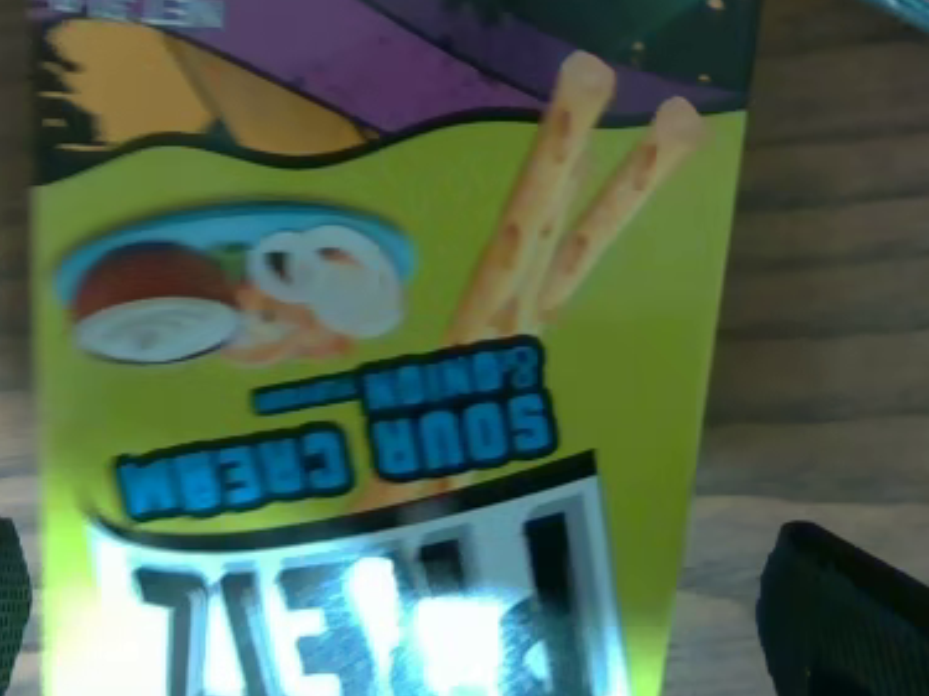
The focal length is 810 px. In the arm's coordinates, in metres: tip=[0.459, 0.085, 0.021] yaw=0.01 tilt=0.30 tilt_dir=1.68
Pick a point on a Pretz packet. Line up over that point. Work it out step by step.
Pretz packet: at (392, 95)
Going straight down, the gripper lands at: (378, 565)
Offset right in the picture ≈ 0.002 m
Offset up in the picture ≈ 0.055 m
Picture right, in the arm's axes = (cos(yaw), sin(yaw)) = (cos(0.01), sin(0.01)) = (1.000, 0.010)
Picture up, in the arm's axes = (-sin(yaw), cos(yaw)) = (-0.010, 1.000)
Move = offset right × picture right + offset up × picture up = 0.002 × (1.000, 0.010) + 0.055 × (-0.010, 1.000) = (0.001, 0.055) m
Goal = tip + move = (0.459, 0.085) + (0.001, 0.055) = (0.460, 0.140) m
Distance to move = √(0.001² + 0.055²) = 0.055 m
Already lined up (within 0.02 m)? 0.055 ≥ 0.02, so no
